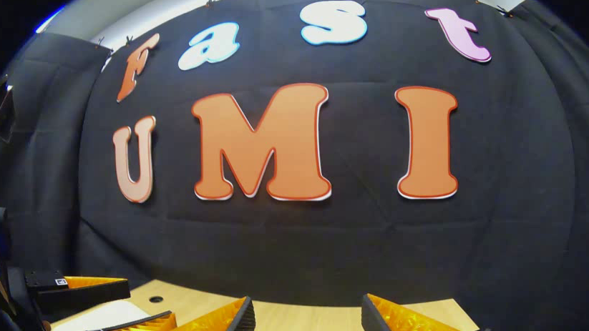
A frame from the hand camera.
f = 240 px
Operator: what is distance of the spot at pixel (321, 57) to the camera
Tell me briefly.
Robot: 49.6 centimeters, roughly.
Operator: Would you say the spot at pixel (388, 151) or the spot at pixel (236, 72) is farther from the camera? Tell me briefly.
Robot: The spot at pixel (236, 72), by depth.
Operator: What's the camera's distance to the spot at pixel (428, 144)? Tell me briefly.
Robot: It's about 43.7 centimeters away.
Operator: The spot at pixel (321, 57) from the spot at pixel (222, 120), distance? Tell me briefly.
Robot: About 29.4 centimeters apart.
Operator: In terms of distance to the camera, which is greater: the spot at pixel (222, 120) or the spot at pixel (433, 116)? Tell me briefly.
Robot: The farther one is the spot at pixel (222, 120).
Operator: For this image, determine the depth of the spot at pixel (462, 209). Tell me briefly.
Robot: 41.6 centimeters from the camera.
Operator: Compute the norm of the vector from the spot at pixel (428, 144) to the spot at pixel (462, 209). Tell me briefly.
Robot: I get 19.3 centimeters.
